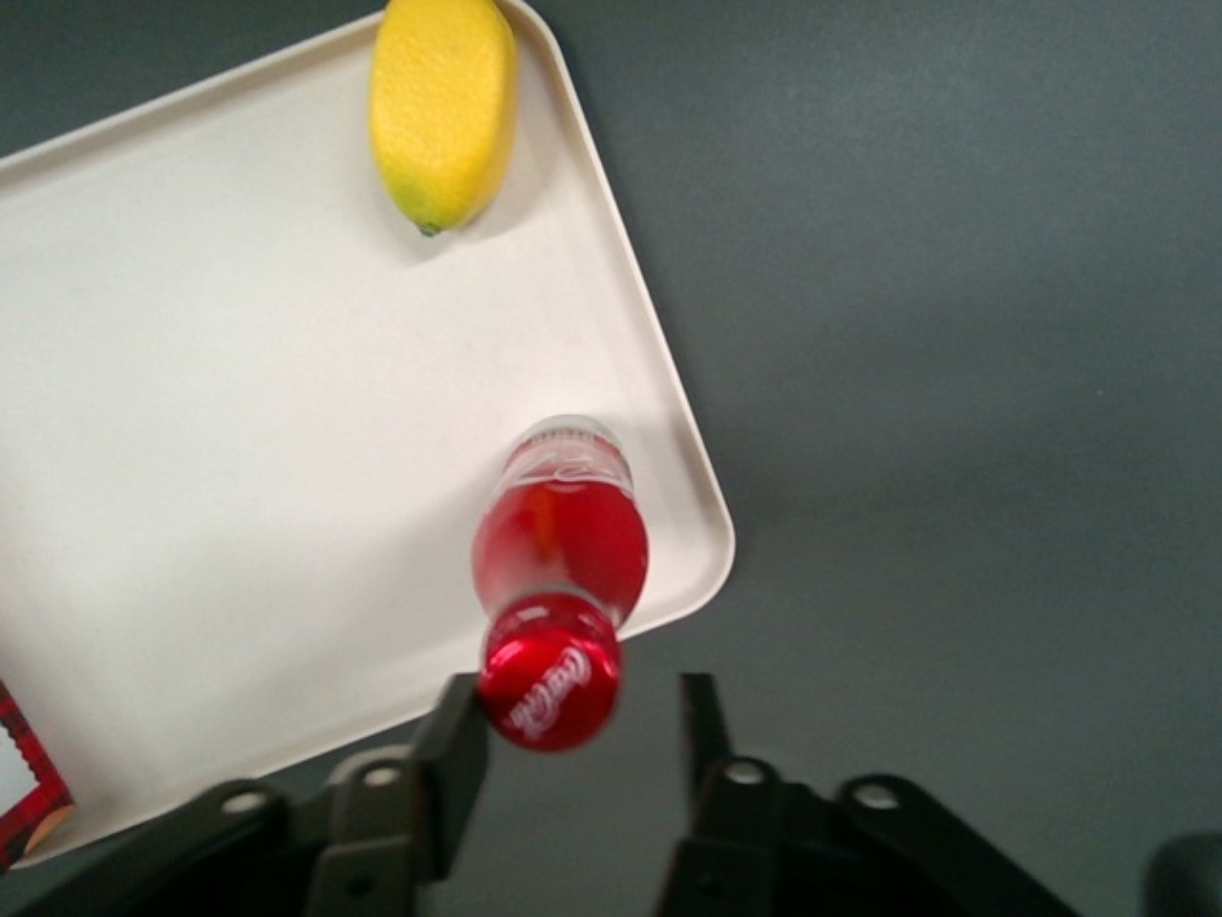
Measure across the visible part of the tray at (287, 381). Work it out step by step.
Actual size: about 26.5 cm
Edge pixels: (156, 102), (393, 725)
Apparent size = sqrt((393 - 156)^2 + (725 - 102)^2) = 667 px
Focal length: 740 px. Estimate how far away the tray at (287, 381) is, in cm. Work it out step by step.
Distance = focal length * actual size / apparent size = 740 * 26.5 / 667 = 29.4 cm
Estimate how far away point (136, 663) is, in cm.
31.0
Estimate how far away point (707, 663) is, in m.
0.33
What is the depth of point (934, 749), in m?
0.35
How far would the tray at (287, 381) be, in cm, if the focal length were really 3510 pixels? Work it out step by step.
Distance = focal length * actual size / apparent size = 3510 * 26.5 / 667 = 139.5 cm
